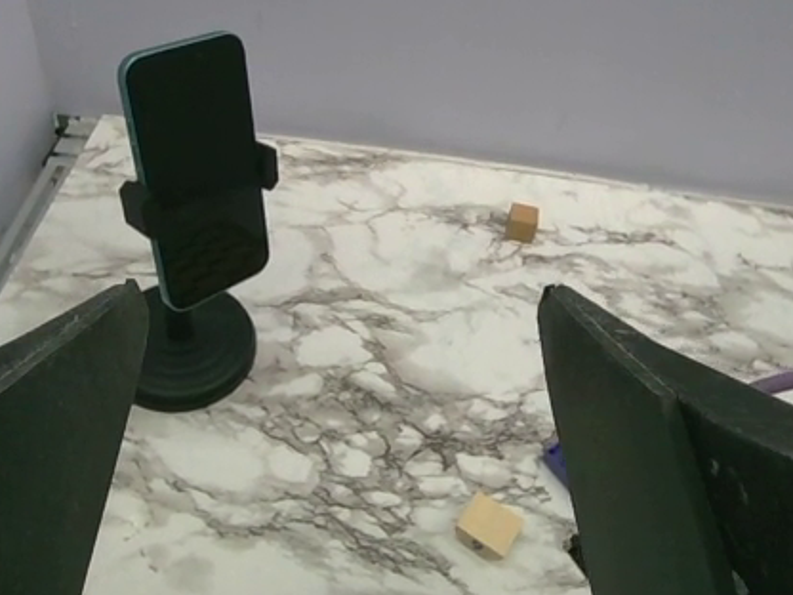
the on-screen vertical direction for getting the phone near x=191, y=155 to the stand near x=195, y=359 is down
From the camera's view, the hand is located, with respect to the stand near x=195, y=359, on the right.
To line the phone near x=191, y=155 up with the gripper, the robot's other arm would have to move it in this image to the right.
